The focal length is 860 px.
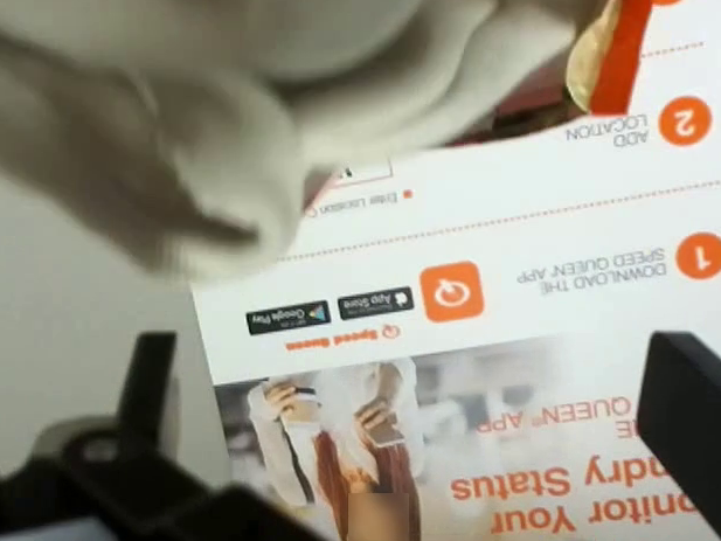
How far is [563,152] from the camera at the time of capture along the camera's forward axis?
63.2cm

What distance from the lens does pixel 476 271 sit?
0.653 m

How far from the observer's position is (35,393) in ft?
2.266

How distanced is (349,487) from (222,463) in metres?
0.105

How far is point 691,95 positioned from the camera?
620 mm

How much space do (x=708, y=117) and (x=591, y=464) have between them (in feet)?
0.869

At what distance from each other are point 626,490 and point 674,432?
1.833ft

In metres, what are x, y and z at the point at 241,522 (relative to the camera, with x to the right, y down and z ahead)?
(-0.013, 0.028, 0.094)

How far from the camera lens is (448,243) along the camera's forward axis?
64.9 centimetres

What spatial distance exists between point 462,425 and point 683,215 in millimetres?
220

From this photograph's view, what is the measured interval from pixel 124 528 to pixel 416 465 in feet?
1.987

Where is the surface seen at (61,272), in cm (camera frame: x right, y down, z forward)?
(-24.2, 0.2, 66.9)

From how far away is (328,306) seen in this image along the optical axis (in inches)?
26.14

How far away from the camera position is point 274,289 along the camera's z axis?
2.175 ft

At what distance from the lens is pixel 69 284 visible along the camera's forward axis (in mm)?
670

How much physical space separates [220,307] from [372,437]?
0.516 ft

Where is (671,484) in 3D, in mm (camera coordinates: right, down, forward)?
(228, 159, 677)

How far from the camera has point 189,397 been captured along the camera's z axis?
686mm
